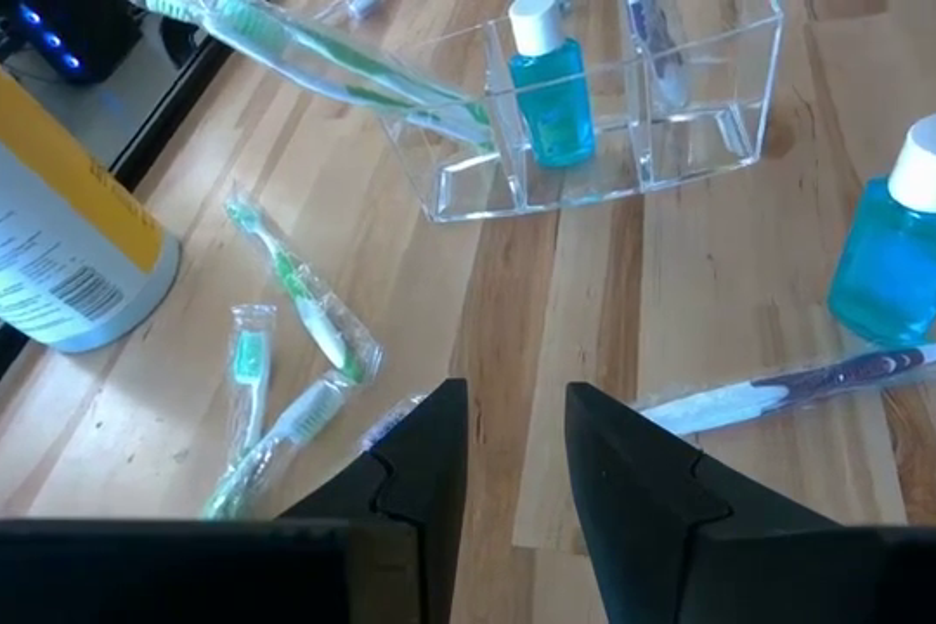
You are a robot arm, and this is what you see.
The photo places the toothbrush at (715, 408) at a depth of 22.8 centimetres.
Straight-line range from the fingertips to the small blue bottle at (923, 214): 16.0 centimetres.
Measured against the claw, the toothbrush at (715, 408) lies right.
